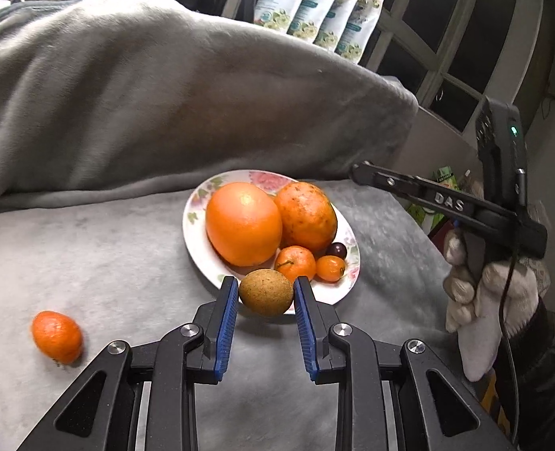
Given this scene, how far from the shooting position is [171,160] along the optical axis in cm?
24.9

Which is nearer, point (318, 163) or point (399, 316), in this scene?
point (399, 316)

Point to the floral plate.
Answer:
(194,210)

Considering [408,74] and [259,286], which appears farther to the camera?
[408,74]

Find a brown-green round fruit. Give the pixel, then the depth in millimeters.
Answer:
[265, 292], 119 millimeters

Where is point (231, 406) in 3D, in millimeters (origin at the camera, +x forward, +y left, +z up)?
(136, 30, -127)

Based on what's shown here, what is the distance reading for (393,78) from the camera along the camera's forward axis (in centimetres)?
38.7

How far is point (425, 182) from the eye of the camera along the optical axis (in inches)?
5.68

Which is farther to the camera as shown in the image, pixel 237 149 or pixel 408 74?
pixel 408 74

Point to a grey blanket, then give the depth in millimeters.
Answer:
[111,82], 154 millimeters

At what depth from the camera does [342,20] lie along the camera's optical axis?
350mm

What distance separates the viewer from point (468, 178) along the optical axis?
0.858 m

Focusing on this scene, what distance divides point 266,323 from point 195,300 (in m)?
0.062

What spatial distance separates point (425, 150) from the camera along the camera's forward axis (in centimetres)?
53.9

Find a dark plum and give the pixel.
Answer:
(337, 250)

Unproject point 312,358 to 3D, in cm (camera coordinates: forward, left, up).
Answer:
(7.0, -1.2, -4.2)

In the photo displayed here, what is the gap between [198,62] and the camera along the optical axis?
0.176 metres

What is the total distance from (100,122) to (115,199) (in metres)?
0.089

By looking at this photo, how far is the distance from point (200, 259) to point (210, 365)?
0.422 feet

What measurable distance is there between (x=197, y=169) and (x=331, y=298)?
0.208 meters

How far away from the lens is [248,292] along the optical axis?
121 mm
